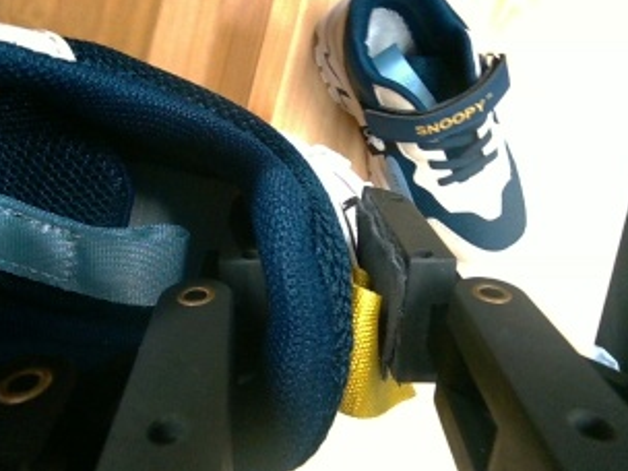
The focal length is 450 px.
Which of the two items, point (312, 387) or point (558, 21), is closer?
point (312, 387)

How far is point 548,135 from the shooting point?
0.35 metres

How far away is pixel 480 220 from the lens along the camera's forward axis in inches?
11.96

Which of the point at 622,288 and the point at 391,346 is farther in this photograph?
the point at 622,288

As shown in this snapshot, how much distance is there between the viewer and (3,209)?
9.7 centimetres

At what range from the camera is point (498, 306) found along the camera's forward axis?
0.252 feet

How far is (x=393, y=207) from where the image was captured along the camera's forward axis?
0.367 feet

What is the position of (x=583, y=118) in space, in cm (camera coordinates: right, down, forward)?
(20.6, -8.9, 35.3)

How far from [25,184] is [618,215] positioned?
39.0 centimetres

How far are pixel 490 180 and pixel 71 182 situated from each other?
0.857 ft

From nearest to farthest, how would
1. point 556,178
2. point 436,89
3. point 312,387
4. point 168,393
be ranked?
point 168,393, point 312,387, point 436,89, point 556,178

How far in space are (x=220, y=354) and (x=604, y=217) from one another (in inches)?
14.68

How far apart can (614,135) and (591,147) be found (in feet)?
0.06

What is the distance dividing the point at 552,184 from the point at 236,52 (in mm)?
265

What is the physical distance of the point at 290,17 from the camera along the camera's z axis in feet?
1.14

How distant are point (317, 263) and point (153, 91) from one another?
0.160ft

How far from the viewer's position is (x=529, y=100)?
354mm

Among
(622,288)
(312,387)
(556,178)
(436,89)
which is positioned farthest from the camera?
(622,288)

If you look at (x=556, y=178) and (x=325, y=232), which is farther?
(x=556, y=178)

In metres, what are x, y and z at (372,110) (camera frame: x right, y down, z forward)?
(0.036, -0.077, 0.279)

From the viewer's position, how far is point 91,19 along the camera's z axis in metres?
0.34

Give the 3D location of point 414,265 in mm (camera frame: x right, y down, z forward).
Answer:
(18, 6, 84)

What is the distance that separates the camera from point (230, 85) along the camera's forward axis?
13.67 inches
